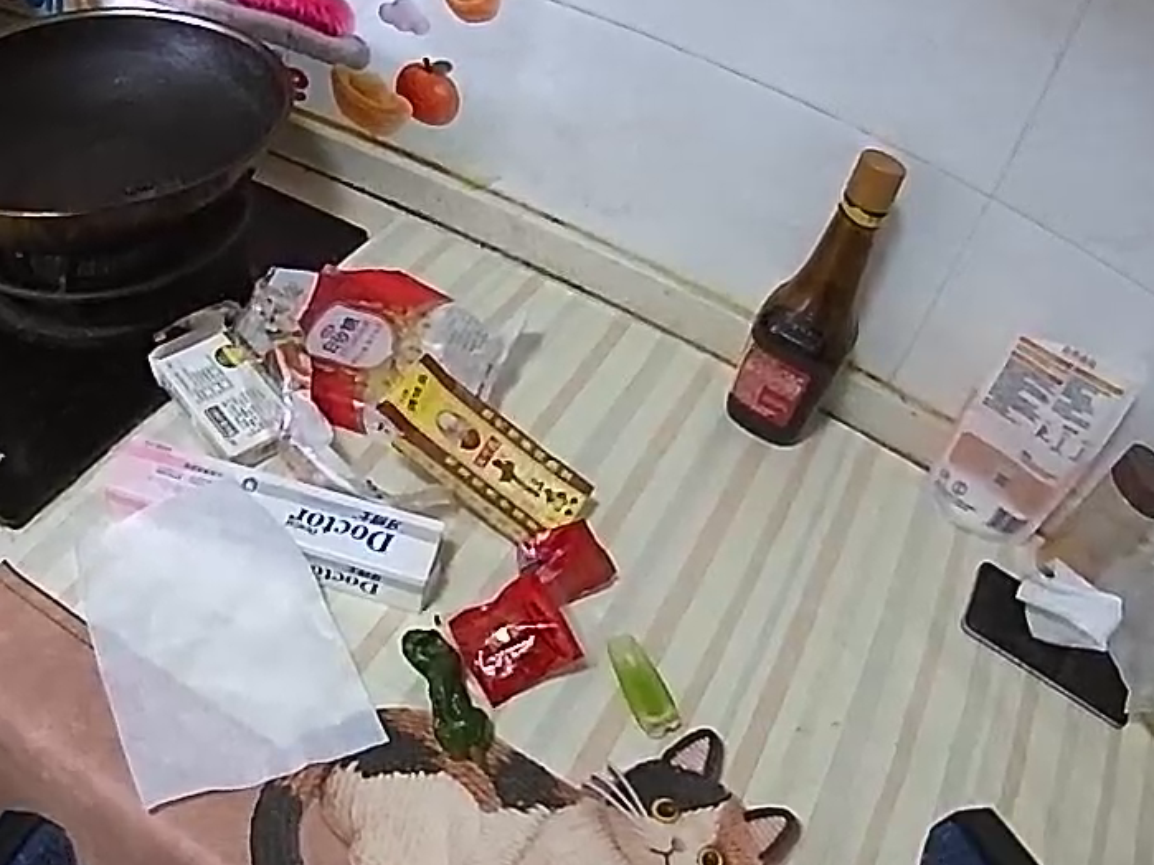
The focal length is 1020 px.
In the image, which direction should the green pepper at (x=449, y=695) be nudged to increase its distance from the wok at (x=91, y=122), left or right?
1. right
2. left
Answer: 1.
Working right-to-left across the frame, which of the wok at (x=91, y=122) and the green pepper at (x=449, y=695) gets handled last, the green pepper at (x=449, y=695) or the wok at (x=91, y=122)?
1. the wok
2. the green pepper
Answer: 1.
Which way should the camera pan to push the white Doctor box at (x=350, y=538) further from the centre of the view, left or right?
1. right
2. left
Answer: 1.
